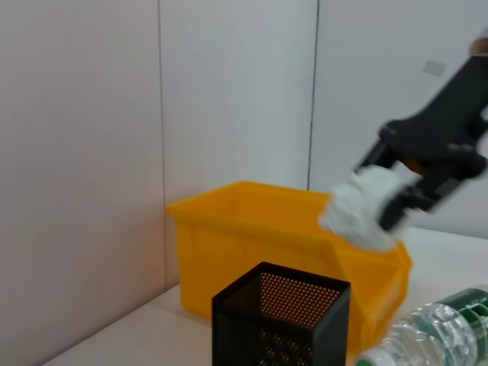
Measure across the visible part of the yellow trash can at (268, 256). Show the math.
Physical size: about 24.1 cm
Opposite edges: (176, 229), (406, 297)
Size in the image = sqrt((406 - 176)^2 + (297 - 229)^2) = 240 px
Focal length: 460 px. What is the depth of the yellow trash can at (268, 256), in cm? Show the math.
Depth = focal length * physical size / size in the image = 460 * 24.1 / 240 = 46.2 cm
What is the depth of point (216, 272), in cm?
46.1
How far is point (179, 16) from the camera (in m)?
0.512
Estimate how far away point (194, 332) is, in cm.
46.3
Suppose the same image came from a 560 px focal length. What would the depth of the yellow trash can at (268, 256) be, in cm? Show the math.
Depth = focal length * physical size / size in the image = 560 * 24.1 / 240 = 56.2 cm
